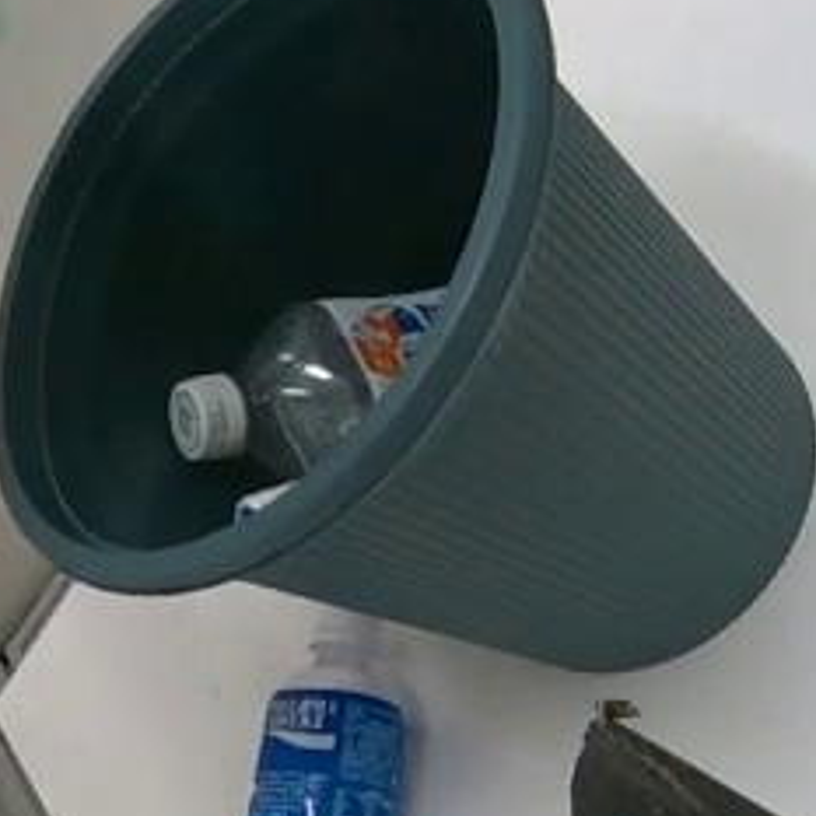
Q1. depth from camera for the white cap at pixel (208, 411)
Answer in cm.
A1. Roughly 49.6 centimetres.

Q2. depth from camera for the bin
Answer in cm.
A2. Roughly 51.0 centimetres.

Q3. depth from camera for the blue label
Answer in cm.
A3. Roughly 59.0 centimetres.

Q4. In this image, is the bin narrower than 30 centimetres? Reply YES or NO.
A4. YES.

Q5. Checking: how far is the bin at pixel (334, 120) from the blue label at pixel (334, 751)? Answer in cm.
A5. Roughly 25.7 centimetres.

